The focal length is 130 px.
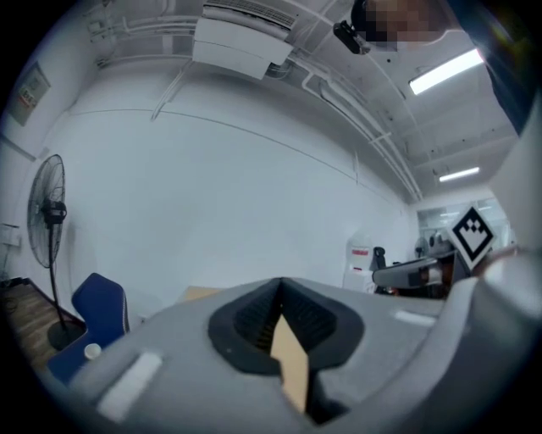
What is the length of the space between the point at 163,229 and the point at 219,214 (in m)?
0.433

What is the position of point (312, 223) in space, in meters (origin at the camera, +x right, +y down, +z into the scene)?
(0.370, 0.075, 1.315)

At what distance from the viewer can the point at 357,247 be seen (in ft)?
4.538

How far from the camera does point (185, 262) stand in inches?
30.53

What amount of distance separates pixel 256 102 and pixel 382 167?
318.0 centimetres

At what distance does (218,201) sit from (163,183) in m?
0.454

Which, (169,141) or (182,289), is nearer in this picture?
(182,289)

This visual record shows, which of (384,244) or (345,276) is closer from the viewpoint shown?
(345,276)

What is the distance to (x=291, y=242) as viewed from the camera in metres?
1.175

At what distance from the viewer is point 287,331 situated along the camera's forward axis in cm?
47.3

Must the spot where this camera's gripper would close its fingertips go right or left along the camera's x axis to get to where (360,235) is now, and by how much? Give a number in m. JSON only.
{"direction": "right", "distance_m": 1.005}

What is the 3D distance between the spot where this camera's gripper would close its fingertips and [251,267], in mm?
968

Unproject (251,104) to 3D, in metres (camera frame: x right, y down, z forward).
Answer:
(-0.299, -1.298, 1.199)

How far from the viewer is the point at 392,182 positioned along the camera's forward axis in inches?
110.26

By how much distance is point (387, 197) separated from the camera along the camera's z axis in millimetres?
2421

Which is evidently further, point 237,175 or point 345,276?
point 345,276

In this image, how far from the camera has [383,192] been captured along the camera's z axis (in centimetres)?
232.1

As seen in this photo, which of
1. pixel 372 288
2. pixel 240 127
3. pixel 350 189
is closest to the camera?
pixel 240 127

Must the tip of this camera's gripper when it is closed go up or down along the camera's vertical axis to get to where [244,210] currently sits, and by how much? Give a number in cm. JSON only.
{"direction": "up", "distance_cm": 9.9}

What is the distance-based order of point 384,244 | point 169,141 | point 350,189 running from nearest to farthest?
point 169,141
point 350,189
point 384,244

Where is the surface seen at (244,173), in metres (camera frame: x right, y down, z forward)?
(-0.290, -0.374, 1.067)

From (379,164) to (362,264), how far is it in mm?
2663

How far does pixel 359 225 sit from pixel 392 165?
5.441 ft

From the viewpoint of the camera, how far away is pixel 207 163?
0.938 meters

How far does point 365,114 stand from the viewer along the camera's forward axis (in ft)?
3.997

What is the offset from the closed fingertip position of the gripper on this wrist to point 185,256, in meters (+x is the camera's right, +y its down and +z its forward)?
(-0.667, 0.236, 0.675)

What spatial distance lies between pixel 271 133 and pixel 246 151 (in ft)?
1.294
